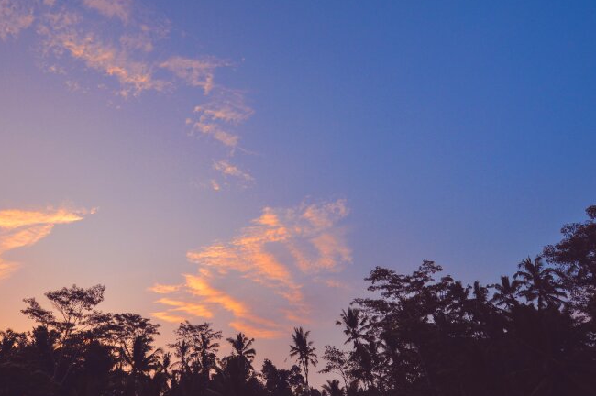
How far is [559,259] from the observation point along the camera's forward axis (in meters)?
38.8

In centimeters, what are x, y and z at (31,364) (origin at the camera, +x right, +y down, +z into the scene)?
(-2849, 1771, 4055)

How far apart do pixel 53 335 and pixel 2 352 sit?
6.17 meters

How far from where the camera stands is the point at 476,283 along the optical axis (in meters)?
45.1

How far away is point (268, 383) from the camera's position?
202ft

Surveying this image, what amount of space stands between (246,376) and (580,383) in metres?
27.8

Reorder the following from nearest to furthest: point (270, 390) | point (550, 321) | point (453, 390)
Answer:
point (550, 321) < point (453, 390) < point (270, 390)

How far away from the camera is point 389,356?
42218 mm

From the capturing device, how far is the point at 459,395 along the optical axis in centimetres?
3874

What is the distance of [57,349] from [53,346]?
2.16 ft

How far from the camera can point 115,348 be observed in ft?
163

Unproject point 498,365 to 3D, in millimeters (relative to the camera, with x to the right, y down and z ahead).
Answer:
(16344, 13861, 35709)

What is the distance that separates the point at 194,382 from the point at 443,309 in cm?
2628

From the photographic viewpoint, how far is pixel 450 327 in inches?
1589

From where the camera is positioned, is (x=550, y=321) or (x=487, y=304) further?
(x=487, y=304)

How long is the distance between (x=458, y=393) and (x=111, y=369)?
4036cm

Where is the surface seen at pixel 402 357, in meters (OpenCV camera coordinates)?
(9.86, 15.53, 41.05)

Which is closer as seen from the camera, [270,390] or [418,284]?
[418,284]

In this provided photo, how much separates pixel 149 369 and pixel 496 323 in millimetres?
36148

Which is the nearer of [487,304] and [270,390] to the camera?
[487,304]

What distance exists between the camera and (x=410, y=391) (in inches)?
1596

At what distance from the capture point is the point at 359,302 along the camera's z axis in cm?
4355

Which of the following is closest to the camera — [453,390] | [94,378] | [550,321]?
[550,321]
